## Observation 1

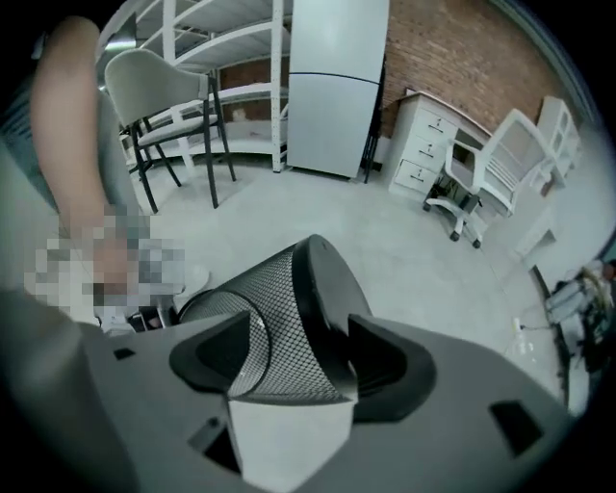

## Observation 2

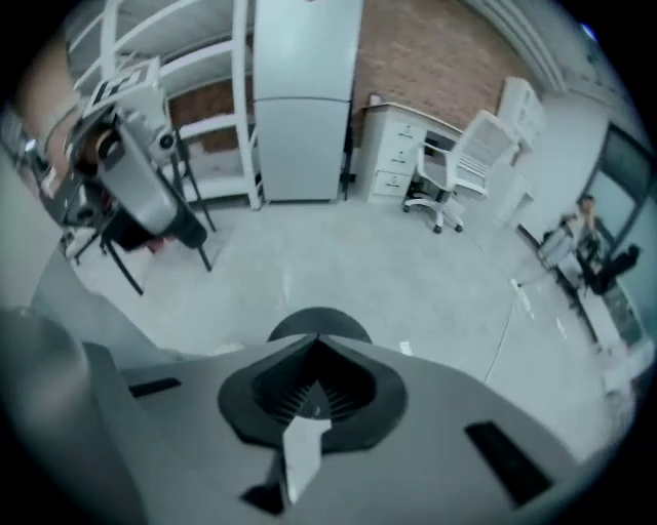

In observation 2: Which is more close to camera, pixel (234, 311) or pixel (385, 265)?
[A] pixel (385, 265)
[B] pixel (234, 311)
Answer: [B]
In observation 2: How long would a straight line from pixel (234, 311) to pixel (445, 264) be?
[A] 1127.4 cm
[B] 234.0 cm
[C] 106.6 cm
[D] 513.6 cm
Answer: [C]
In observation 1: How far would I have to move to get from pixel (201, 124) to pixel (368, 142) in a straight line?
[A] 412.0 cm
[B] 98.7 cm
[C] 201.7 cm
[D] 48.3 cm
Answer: [B]
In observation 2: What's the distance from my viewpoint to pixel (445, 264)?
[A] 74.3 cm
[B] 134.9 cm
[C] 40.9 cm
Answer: [A]
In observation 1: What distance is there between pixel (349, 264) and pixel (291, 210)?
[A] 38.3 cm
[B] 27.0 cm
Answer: [A]
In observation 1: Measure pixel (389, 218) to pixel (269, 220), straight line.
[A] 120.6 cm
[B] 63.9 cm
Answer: [B]
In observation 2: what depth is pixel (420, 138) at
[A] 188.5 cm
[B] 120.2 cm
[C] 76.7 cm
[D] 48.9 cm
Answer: [C]
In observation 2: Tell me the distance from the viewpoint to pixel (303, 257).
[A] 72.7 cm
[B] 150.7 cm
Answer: [A]
